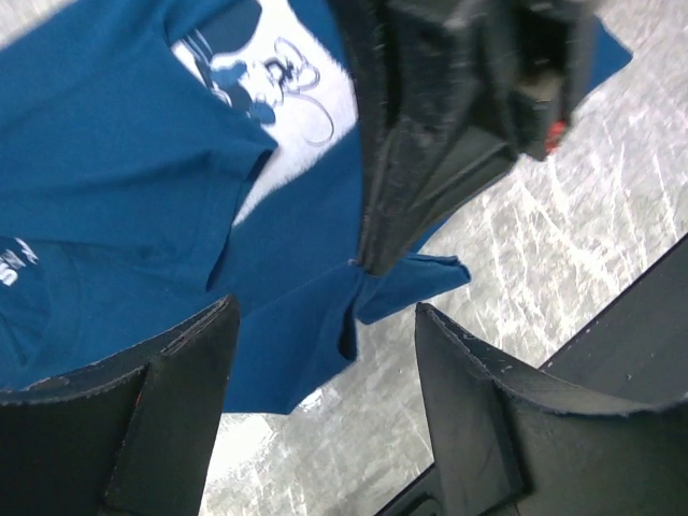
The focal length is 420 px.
> Estimate the distance that separates the surface at (545, 51) and the surface at (54, 43).
approximately 35.8 cm
> Can you measure the surface at (464, 210) to the surface at (630, 138)?
approximately 20.8 cm
> What is the Euclidean distance between the surface at (436, 154) and the surface at (55, 22)?
approximately 34.8 cm
